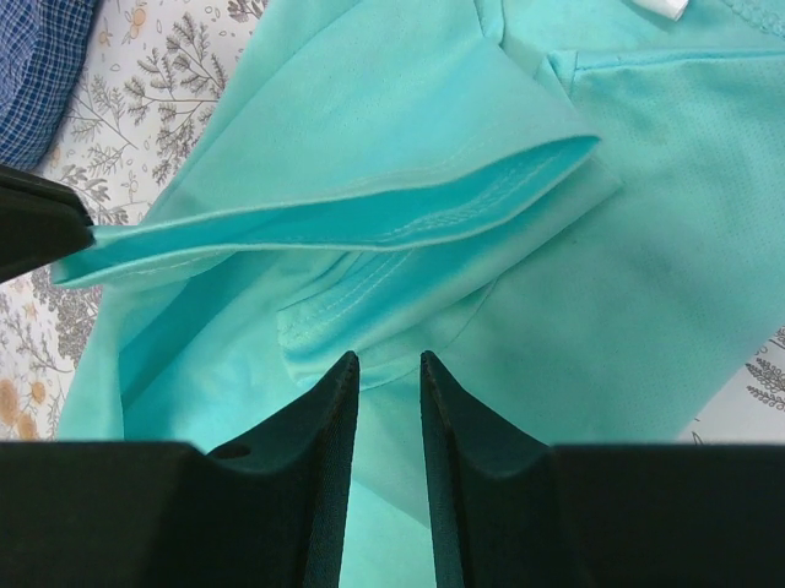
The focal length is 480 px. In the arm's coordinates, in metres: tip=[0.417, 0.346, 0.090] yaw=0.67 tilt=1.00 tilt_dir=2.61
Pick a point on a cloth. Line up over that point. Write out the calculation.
Cloth: at (44, 33)
Spot straight below the gripper: (461, 348)
Error right in the image ≈ -0.283 m
Error up in the image ≈ 0.201 m
Image right, in the arm's axes = (cos(yaw), sin(yaw)) = (cos(0.67), sin(0.67)) = (0.784, 0.621)
Image up, in the arm's axes = (-sin(yaw), cos(yaw)) = (-0.621, 0.784)
Move = error right · image right + error up · image up = -0.283 · (0.784, 0.621) + 0.201 · (-0.621, 0.784) = (-0.347, -0.018) m
Target = tip + move = (0.417, 0.346) + (-0.347, -0.018) = (0.070, 0.328) m
Distance to move = √((-0.347)² + (-0.018)²) = 0.347 m
Already lined up (within 0.02 m)? 0.347 ≥ 0.02, so no
